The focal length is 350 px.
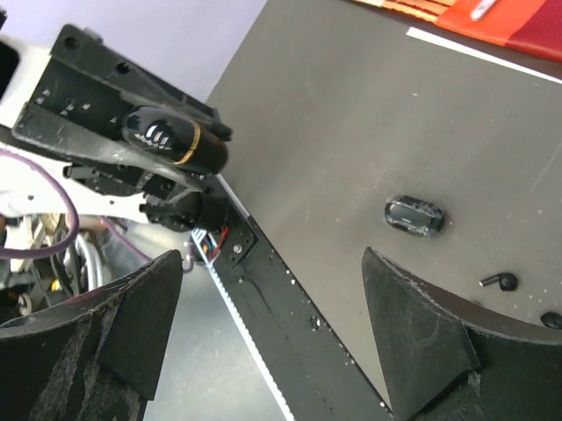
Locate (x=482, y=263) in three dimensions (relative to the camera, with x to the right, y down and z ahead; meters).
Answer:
(0.202, 0.050, 0.342)

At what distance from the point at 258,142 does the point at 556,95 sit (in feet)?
1.32

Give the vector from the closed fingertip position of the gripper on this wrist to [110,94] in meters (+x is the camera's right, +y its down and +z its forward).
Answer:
(-0.105, -0.096, 0.069)

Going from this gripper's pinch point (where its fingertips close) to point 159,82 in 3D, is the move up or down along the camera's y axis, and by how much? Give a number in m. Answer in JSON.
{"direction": "up", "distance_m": 0.107}

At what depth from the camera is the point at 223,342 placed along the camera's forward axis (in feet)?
1.79

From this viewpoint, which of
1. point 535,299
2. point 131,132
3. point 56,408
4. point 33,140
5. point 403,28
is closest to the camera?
point 56,408

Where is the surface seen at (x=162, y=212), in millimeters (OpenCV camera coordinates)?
(-168, -1, 486)

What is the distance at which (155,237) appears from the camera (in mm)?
741

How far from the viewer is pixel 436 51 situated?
16.41 inches

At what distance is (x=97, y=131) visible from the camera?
221 millimetres

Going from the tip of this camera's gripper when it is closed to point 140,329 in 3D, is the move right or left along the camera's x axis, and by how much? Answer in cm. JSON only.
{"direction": "left", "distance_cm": 3.8}

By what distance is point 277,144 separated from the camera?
22.21 inches

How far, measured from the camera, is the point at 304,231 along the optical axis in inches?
19.47

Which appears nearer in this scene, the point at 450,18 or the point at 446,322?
the point at 446,322

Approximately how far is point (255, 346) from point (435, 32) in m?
0.49

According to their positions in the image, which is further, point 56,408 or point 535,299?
point 535,299

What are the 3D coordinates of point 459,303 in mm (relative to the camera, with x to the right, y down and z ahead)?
(47, 24, 90)

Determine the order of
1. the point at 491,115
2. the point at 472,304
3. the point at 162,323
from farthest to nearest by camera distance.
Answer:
the point at 491,115 > the point at 162,323 > the point at 472,304

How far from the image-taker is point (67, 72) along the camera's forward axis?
0.21m

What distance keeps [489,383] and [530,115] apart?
0.37 m

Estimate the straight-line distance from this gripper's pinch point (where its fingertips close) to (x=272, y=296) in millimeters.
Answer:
369

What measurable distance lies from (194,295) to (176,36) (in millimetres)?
492

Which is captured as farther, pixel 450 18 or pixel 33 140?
pixel 450 18

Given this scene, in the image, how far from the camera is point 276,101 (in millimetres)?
586

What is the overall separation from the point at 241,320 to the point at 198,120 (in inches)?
16.56

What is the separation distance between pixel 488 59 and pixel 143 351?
43.9 cm

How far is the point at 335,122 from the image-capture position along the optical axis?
0.49 meters
